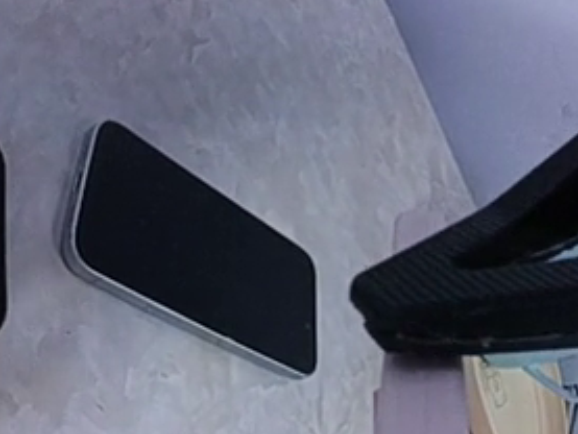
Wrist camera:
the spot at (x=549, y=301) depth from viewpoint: 0.097 m
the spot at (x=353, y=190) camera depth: 0.473 m
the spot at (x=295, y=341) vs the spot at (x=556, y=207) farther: the spot at (x=295, y=341)
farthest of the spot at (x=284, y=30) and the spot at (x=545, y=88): the spot at (x=545, y=88)
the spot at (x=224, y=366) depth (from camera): 0.317 m
